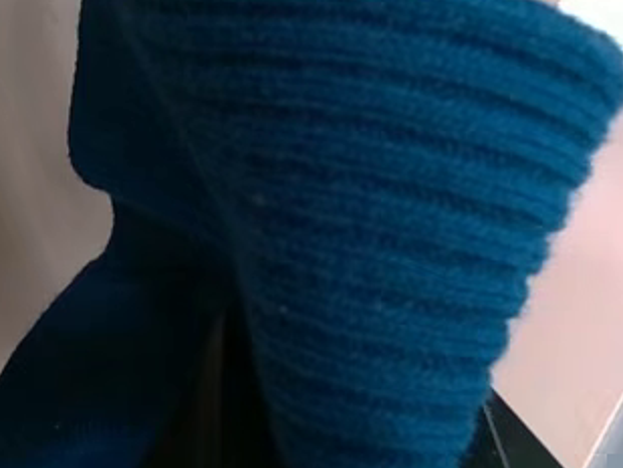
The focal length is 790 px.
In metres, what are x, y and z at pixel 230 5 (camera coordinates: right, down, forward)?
(-0.006, -0.016, 0.054)

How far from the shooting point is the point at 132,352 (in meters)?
0.101

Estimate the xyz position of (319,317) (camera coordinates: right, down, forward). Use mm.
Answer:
(1, 6, 56)

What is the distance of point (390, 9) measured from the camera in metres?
0.052

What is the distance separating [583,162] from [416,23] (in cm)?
1.6

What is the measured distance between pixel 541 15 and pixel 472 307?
2.0 centimetres

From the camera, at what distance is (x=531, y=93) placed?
54 mm

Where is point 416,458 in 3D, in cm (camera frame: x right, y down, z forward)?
(0.7, 1.6, 5.6)

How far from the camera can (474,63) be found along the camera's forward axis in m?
0.053

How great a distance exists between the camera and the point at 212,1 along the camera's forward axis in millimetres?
54

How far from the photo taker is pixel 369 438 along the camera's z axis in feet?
0.183

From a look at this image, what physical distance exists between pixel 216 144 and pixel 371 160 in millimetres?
12

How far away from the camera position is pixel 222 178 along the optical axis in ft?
0.194

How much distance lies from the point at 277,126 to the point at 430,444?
25 millimetres

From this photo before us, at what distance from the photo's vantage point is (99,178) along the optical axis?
103 millimetres

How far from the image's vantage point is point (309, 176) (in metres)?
0.055

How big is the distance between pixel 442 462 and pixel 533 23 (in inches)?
1.24
